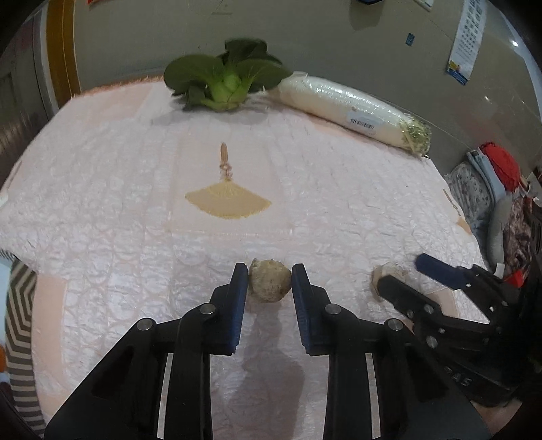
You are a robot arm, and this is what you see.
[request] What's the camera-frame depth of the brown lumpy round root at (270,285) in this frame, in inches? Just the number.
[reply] 4.9
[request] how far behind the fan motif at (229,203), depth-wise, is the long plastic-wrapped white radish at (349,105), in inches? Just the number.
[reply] 3.4
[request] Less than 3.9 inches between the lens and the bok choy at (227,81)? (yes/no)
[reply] No
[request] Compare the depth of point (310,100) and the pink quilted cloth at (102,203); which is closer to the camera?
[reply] pink quilted cloth at (102,203)
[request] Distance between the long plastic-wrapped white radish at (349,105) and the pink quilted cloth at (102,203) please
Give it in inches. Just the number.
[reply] 13.6
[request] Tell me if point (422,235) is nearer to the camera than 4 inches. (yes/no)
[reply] No
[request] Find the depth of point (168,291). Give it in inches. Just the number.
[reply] 5.1
